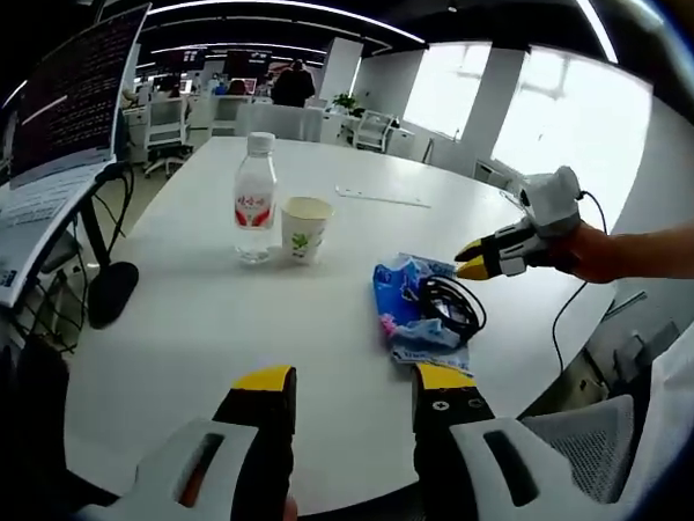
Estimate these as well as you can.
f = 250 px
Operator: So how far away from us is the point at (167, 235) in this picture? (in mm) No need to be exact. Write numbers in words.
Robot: Three hundred twenty-three millimetres.
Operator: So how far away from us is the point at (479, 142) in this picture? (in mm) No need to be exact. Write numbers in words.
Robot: Two thousand five hundred fifty-seven millimetres.
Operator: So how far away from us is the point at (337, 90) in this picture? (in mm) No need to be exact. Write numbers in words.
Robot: Four thousand seven hundred twenty-three millimetres.
